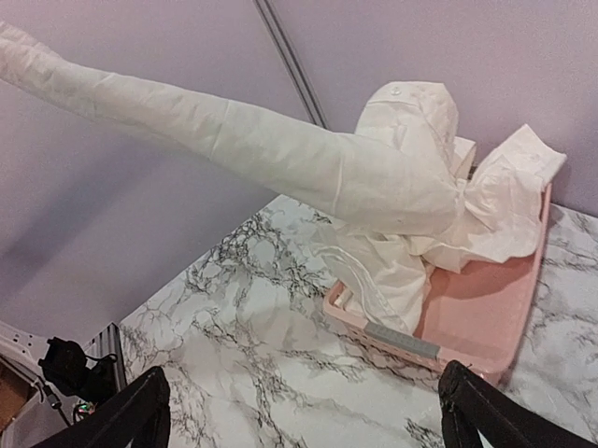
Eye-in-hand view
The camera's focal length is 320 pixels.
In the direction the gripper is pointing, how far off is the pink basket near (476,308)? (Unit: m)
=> 0.199
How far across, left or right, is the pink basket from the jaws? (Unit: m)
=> right by 0.214
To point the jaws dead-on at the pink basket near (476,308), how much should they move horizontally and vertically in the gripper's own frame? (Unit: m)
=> right by 0.214, then down by 0.149
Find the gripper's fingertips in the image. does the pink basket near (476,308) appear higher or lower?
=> higher
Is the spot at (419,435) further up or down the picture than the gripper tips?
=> down
